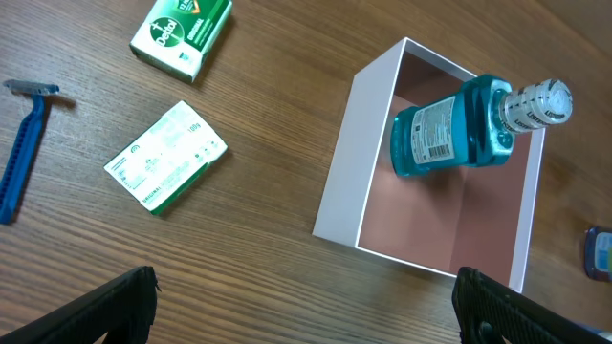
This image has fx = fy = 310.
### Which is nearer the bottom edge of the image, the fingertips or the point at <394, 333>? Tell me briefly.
The point at <394, 333> is closer to the bottom edge than the fingertips.

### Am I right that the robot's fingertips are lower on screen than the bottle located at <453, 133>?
Yes.

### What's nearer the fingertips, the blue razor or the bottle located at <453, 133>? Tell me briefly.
The bottle is the closer one.

